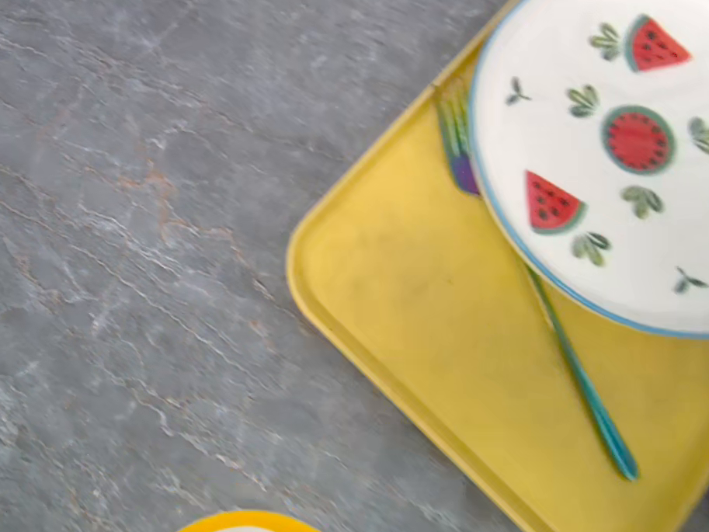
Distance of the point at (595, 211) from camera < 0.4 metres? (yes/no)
yes
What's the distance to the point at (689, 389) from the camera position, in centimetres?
30.8 centimetres.
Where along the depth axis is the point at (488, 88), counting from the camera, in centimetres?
I'd estimate 32.2 centimetres.
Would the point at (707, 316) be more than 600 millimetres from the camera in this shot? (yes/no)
no
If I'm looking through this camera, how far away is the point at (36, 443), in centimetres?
Its depth is about 22.2 centimetres.
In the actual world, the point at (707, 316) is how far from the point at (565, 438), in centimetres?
roughly 9.3 centimetres
